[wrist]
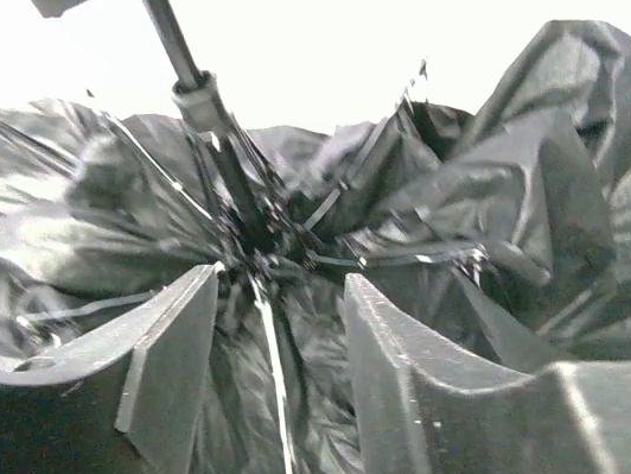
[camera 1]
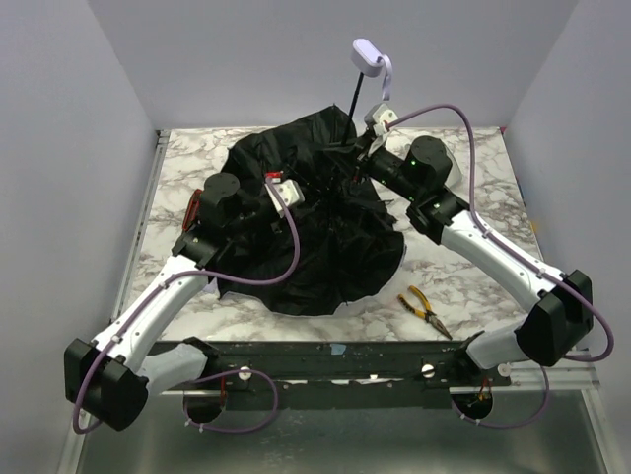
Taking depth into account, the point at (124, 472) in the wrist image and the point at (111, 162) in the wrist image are 10 inches apart.
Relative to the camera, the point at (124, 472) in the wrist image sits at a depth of 3 inches.
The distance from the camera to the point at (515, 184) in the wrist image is 8 inches.
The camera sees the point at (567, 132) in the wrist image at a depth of 9 inches.
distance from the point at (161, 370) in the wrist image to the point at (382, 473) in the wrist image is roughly 2 inches
